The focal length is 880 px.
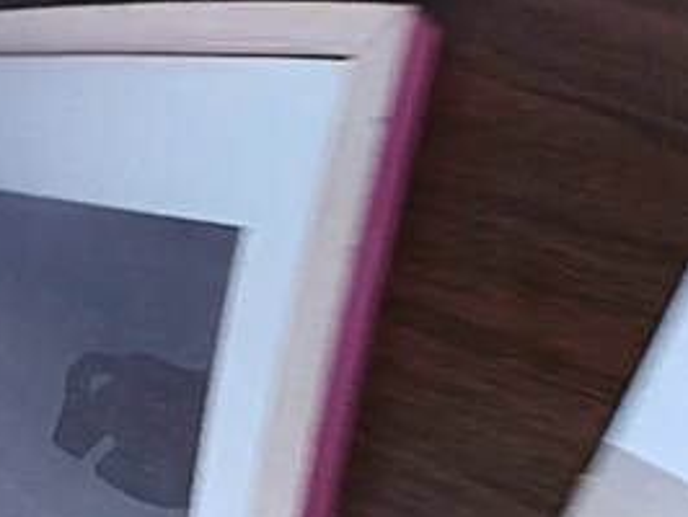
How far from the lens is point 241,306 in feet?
0.84

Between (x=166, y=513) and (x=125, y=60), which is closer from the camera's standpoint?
(x=166, y=513)

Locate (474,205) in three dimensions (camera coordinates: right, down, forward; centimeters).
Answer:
(3.4, -1.4, 23.0)

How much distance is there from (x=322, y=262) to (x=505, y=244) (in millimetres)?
48

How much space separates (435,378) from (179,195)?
0.10 metres

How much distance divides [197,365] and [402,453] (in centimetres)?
7.1

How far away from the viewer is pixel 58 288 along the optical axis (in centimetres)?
29.4

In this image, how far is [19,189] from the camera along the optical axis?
12.30 inches

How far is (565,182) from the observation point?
8.67 inches

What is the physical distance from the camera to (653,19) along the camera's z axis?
0.22 m

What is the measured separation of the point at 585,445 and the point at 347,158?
0.10 m

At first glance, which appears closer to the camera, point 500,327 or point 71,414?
point 500,327

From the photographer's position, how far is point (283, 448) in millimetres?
223

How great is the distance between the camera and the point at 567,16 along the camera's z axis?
0.23m

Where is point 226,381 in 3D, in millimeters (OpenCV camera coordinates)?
(-35, 35, 254)

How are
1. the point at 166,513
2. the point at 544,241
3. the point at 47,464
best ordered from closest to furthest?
the point at 544,241 → the point at 166,513 → the point at 47,464

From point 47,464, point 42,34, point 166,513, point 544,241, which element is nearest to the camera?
point 544,241

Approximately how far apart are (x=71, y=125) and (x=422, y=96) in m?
0.14

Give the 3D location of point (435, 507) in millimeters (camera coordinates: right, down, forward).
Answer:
(23, 64, 219)

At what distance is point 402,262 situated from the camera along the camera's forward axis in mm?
236

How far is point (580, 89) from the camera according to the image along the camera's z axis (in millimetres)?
223

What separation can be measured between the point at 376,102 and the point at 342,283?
0.05 metres
